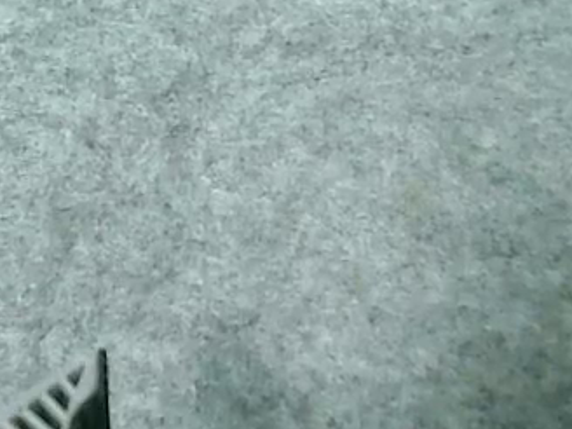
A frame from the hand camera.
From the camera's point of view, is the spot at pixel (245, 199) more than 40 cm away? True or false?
False
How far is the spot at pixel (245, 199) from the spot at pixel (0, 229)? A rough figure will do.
Around 6 cm
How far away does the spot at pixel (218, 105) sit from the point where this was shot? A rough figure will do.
Around 20 cm
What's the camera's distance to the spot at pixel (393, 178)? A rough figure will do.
Around 19 cm
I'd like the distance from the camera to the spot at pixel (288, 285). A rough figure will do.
Around 18 cm
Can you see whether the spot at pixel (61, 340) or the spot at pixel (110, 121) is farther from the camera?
The spot at pixel (110, 121)
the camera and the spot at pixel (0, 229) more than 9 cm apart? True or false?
True
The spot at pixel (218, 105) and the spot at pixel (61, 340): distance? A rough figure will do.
Around 7 cm
